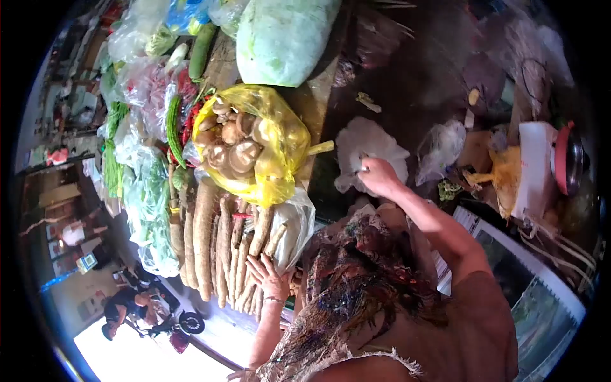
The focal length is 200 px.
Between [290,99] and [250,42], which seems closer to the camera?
[250,42]

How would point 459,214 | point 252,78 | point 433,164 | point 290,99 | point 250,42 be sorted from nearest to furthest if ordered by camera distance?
point 250,42, point 252,78, point 290,99, point 459,214, point 433,164

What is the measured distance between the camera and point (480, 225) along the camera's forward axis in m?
0.66

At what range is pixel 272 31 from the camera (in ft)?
0.83

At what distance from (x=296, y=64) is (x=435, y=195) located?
3.399ft

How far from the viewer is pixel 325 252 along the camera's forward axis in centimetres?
59.3

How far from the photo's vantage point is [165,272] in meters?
0.59

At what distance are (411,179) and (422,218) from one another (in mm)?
803

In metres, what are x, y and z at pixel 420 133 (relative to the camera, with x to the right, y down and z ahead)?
(0.605, -0.327, 0.950)

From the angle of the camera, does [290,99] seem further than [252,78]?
Yes

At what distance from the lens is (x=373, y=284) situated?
0.893ft

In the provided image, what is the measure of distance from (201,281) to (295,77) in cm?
70.4

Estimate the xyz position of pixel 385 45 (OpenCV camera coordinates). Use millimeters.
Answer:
(380, -769, 765)

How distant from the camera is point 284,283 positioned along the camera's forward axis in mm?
510

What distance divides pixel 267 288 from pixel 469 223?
3.153ft

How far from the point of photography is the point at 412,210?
13.41 inches

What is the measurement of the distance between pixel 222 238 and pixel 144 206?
424mm

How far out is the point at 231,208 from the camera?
51.3cm

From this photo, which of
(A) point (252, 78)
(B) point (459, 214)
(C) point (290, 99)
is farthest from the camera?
(B) point (459, 214)

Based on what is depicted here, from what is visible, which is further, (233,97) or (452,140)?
(452,140)

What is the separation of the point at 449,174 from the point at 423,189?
0.19 meters

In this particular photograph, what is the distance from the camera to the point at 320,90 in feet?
1.32

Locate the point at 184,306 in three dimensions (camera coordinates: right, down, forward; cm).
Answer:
(-182.3, 164.0, 197.2)
